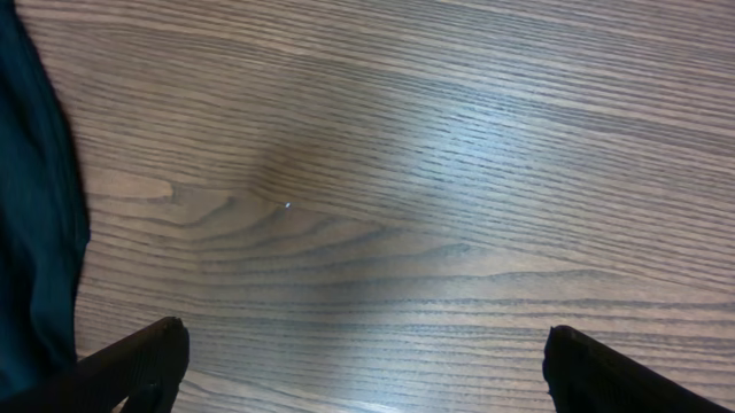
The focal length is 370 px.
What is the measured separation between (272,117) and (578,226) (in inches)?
7.77

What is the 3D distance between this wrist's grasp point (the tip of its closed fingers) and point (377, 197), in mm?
139

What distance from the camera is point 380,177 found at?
0.743ft

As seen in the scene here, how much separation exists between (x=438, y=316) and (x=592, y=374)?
6.53 inches

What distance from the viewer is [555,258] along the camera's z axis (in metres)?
0.23

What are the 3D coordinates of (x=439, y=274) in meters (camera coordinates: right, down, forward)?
(0.044, 0.042, 0.234)

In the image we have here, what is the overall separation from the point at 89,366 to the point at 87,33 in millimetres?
233

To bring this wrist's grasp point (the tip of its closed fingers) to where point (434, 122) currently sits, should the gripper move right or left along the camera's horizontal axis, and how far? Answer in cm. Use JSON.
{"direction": "right", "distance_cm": 3.9}

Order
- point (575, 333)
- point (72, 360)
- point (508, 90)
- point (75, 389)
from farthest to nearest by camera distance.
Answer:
point (72, 360) → point (508, 90) → point (575, 333) → point (75, 389)

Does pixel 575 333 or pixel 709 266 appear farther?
pixel 709 266

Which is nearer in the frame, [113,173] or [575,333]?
[575,333]

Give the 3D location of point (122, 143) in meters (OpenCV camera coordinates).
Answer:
(-0.152, -0.039, 0.227)

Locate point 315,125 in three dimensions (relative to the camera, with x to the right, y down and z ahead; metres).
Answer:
(-0.033, -0.049, 0.223)

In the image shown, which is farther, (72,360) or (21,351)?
(72,360)

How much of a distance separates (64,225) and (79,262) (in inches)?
1.12

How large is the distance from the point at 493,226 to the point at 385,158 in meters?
0.08

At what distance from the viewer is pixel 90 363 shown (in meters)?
0.07

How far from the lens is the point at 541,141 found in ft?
0.72

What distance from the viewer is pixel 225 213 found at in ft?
0.76

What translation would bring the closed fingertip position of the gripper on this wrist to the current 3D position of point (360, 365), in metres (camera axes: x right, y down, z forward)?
(-0.005, 0.070, 0.149)

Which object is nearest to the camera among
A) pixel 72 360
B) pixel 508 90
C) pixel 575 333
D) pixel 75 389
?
pixel 75 389

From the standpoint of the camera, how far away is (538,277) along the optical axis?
0.23 meters

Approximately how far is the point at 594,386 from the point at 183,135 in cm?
23.3

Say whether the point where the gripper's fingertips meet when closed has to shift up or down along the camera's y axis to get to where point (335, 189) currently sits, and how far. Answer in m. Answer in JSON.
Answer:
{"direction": "up", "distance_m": 0.045}

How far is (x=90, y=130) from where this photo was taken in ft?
0.74

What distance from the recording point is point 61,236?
0.720ft

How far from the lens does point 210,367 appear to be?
24.7cm
